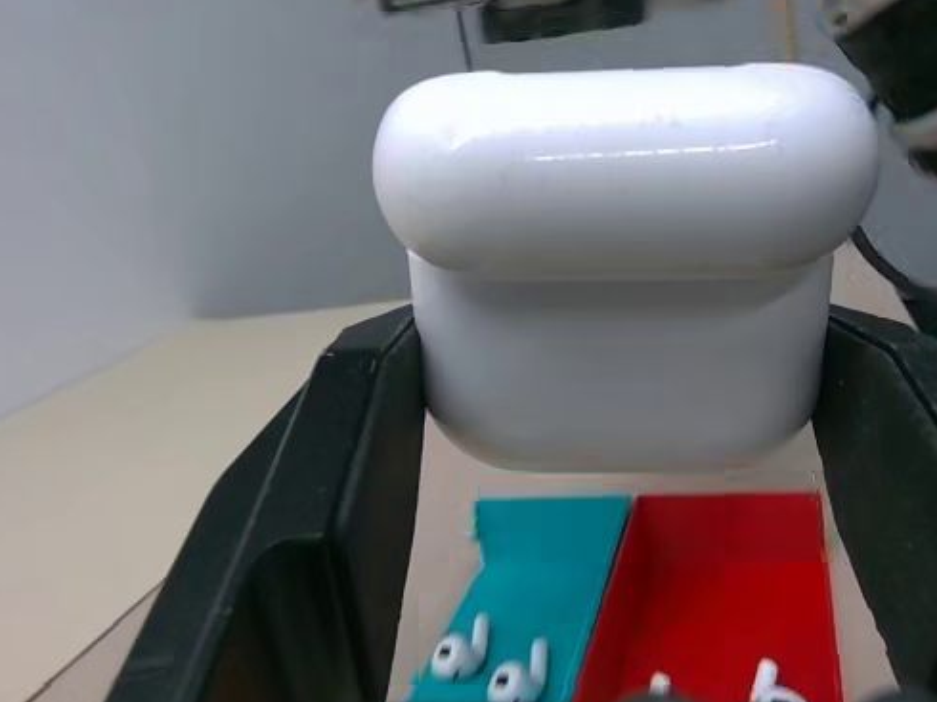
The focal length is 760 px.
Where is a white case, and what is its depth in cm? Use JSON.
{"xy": [620, 234], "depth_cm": 7.3}
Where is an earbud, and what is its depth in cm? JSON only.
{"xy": [457, 658], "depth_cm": 26.7}
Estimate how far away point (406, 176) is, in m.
0.07
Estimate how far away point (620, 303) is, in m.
0.08
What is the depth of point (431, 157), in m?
0.07
